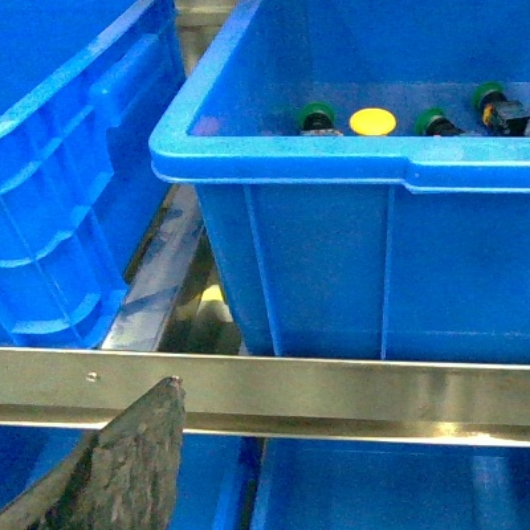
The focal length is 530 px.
> How far the fingers are from the yellow button at pixel <369, 121> in cm? Round it.
Roughly 45 centimeters
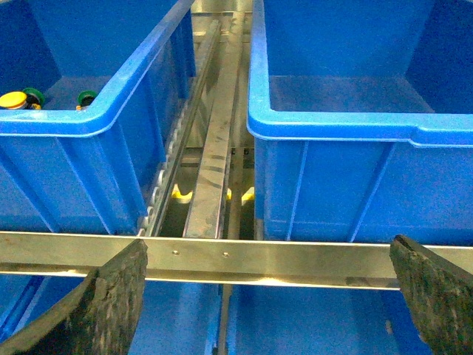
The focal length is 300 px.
> How far the fingers are from the bin at pixel <315, 123> in cm? Round it.
Roughly 13 centimeters
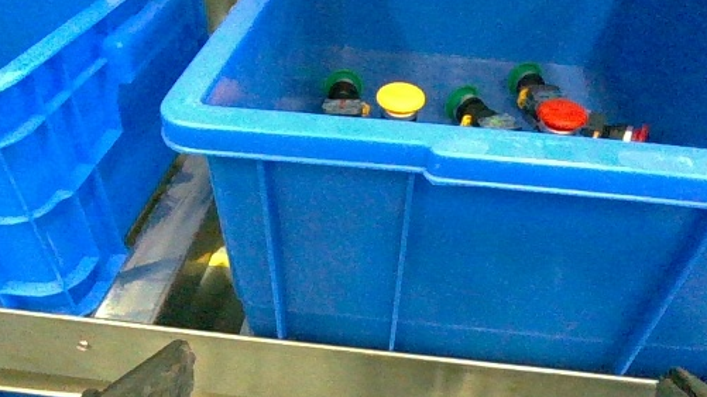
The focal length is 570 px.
> How far the fingers are from the bin at pixel <431, 235> in cm? Round it.
Roughly 17 centimeters
